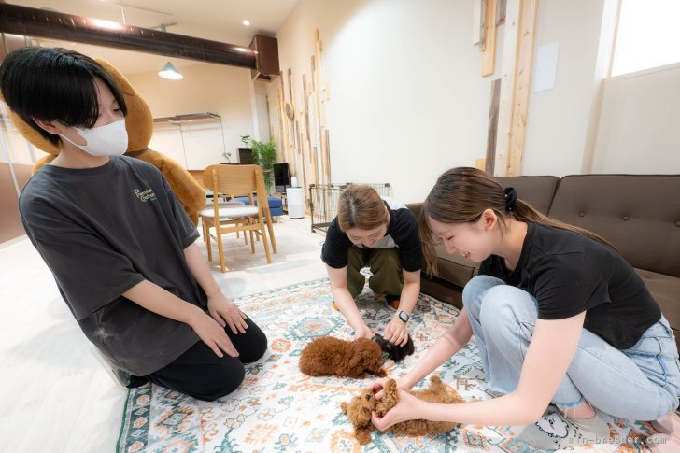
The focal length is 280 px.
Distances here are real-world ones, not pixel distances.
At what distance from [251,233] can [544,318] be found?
273 cm

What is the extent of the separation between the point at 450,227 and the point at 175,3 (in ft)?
19.0

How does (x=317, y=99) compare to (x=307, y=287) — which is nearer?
(x=307, y=287)

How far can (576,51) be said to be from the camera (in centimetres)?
153

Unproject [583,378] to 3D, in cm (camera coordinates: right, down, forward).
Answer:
(61, 38, 70)

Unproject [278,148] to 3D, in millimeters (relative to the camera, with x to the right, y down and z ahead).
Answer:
(-1427, -1808, 6539)

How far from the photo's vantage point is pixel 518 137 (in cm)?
182

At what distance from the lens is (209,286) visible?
1187mm

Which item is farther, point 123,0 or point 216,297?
point 123,0

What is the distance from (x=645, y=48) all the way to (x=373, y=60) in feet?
7.44

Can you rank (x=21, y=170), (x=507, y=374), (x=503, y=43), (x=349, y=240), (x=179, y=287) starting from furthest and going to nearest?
(x=21, y=170)
(x=503, y=43)
(x=349, y=240)
(x=179, y=287)
(x=507, y=374)

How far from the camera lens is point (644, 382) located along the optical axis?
0.68 m

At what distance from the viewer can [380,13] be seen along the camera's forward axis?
288cm

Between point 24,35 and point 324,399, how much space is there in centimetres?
610

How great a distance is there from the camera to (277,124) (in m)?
6.32

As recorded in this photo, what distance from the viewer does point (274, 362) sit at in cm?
123

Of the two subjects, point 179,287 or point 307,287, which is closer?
point 179,287

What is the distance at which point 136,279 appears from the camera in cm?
88

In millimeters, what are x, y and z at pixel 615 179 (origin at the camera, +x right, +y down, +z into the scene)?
(1277, -217, 1302)

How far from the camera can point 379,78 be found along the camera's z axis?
3066 mm

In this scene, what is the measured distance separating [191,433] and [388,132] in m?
2.92

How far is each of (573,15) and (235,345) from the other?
2390mm

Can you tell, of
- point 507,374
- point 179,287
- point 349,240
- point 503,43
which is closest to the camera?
point 507,374
